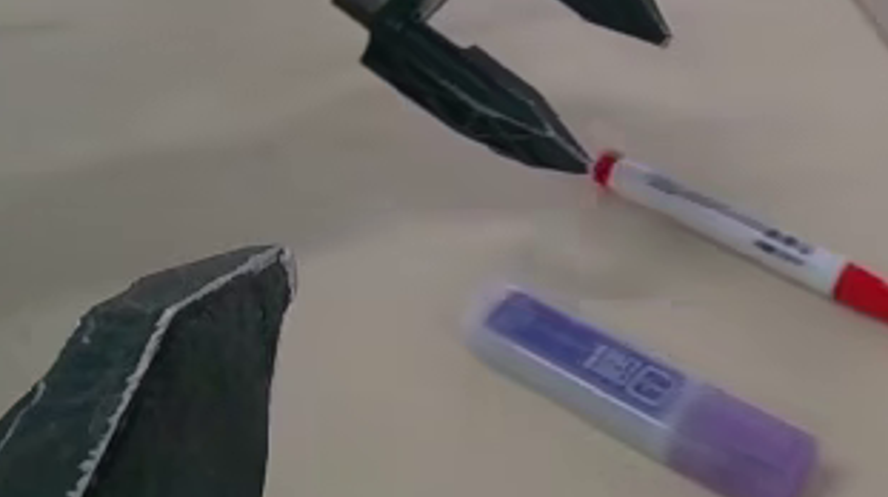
- nearer of the red marker @ [818, 269] and the purple marker @ [746, 455]: The purple marker
- the purple marker @ [746, 455] grip opening: 1.0 inches
- the purple marker @ [746, 455] maximum length: 4.2 inches
